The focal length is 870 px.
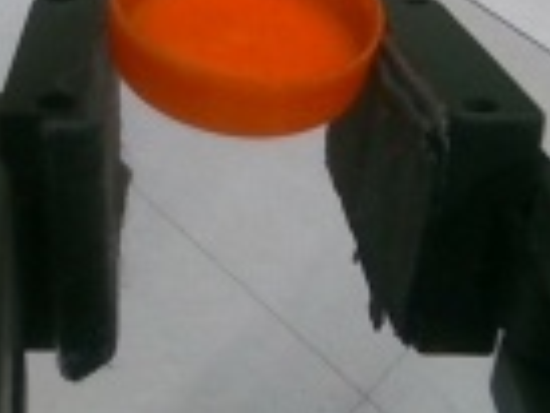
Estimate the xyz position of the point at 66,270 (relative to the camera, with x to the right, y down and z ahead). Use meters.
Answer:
(-0.020, 0.006, 0.083)

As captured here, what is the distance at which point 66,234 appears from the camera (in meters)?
0.082

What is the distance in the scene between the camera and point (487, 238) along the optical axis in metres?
0.090

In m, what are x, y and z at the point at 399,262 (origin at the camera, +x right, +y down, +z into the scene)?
(0.013, 0.006, 0.094)

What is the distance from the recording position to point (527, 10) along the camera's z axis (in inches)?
8.55

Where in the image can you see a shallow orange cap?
(242, 26)

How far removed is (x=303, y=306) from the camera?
0.167 m

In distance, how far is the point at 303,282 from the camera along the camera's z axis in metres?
0.170

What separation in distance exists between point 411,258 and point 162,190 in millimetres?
93

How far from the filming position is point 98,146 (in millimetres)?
80

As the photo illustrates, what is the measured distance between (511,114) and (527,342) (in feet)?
0.071

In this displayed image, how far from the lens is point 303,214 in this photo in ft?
0.583

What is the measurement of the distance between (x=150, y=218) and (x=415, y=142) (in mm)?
91

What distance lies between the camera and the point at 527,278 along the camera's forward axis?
87 millimetres
